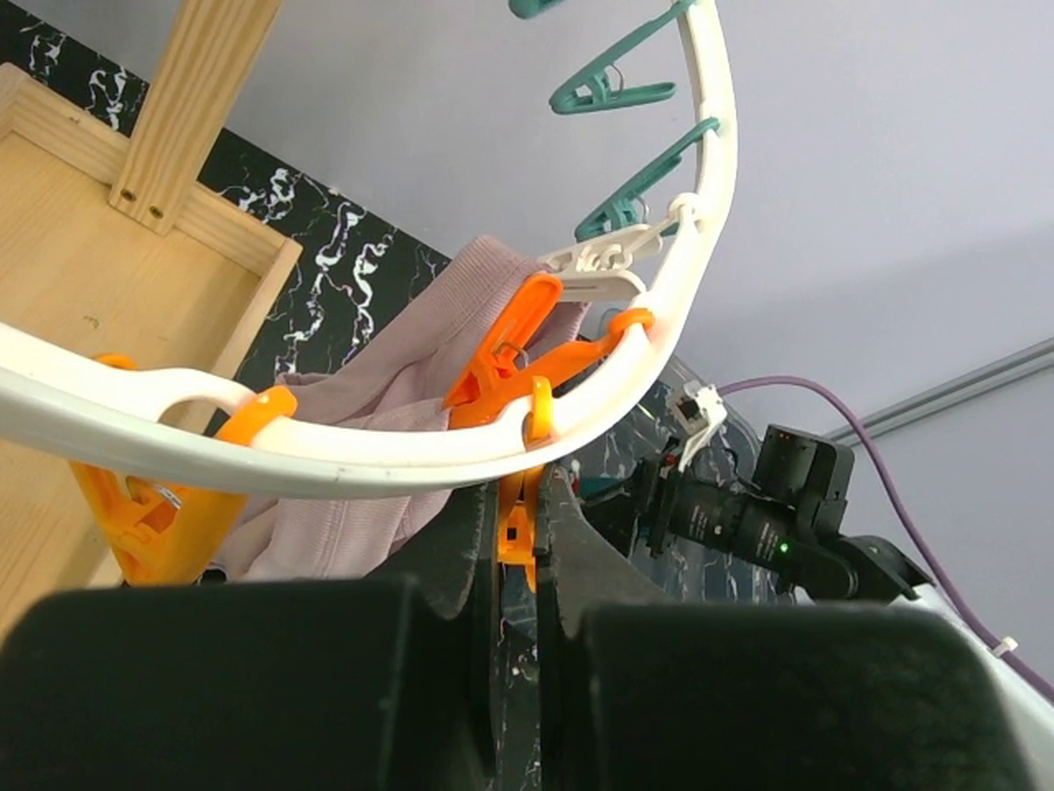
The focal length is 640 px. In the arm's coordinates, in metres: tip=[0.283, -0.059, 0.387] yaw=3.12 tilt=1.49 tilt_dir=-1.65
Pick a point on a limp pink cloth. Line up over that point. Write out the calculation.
Limp pink cloth: at (392, 386)
Spot straight below the gripper: (521, 484)
Offset right in the picture ≈ 0.019 m (measured parallel to the ground, though from here the point appears left of the landing spot)
Offset up in the picture ≈ 0.105 m
Picture right, in the arm's axes = (cos(yaw), sin(yaw)) = (cos(3.12), sin(3.12)) = (-1.000, 0.022)
Picture up, in the arm's axes = (-sin(yaw), cos(yaw)) = (-0.022, -1.000)
Move = offset right × picture right + offset up × picture up = 0.019 × (-1.000, 0.022) + 0.105 × (-0.022, -1.000) = (-0.021, -0.105) m
Goal = tip + move = (0.283, -0.059) + (-0.021, -0.105) = (0.262, -0.164) m
Length of the move = √((-0.021)² + (-0.105)²) = 0.107 m
Lined up before moving (within 0.02 m)? 0.107 ≥ 0.02, so no
